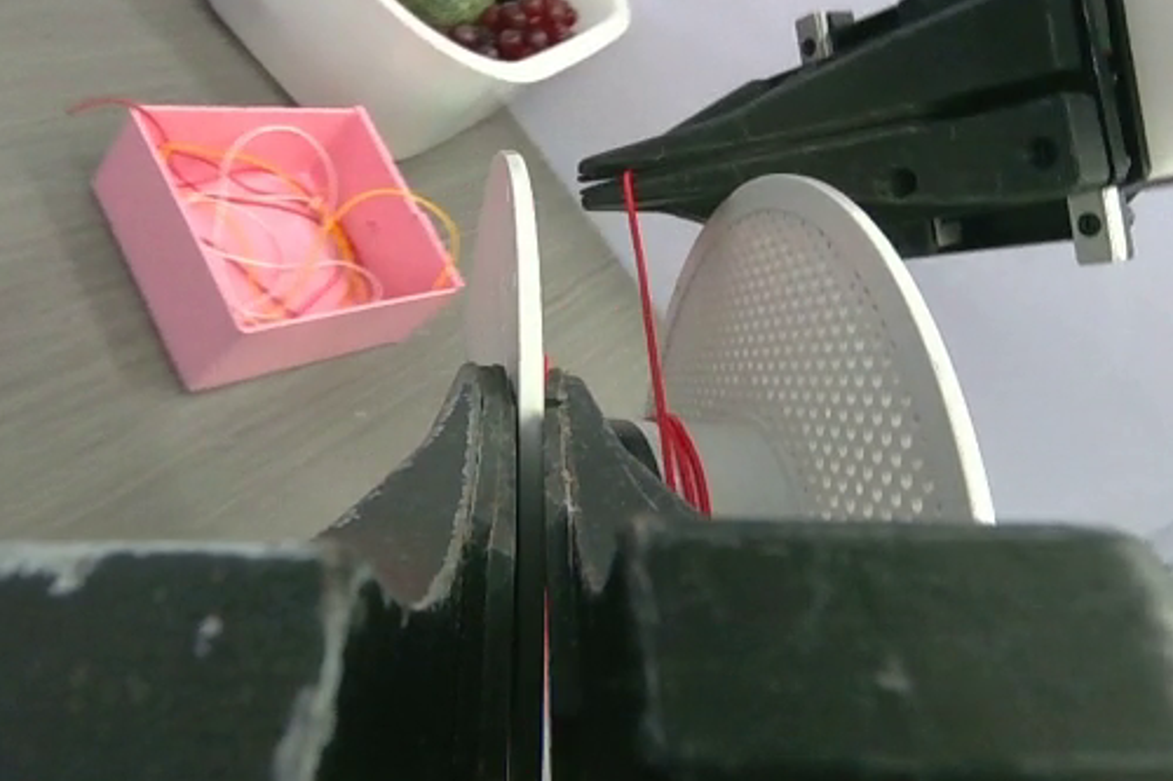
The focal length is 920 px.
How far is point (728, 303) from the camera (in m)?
0.222
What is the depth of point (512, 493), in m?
0.098
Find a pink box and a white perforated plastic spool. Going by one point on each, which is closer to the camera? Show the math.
Pink box: at (228, 324), depth: about 47.8 cm
White perforated plastic spool: at (808, 367), depth: about 18.5 cm
Compare the depths: 18.5 < 47.8
Closer: white perforated plastic spool
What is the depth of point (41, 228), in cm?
51.3
